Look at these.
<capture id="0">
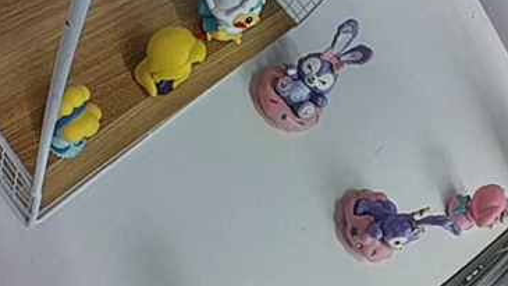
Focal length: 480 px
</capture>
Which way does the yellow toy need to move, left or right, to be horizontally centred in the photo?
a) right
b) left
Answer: a
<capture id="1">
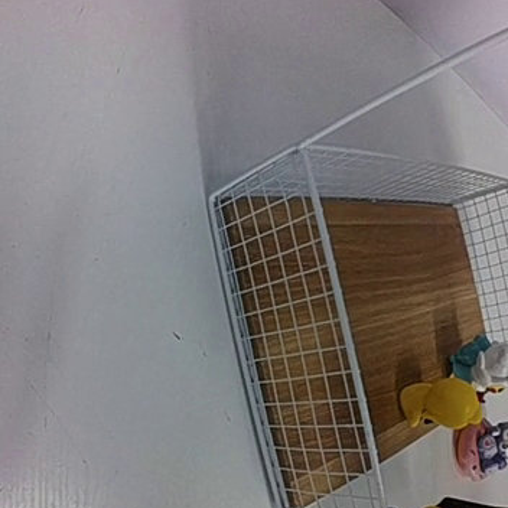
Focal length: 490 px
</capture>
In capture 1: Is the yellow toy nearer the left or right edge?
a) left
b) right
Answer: b
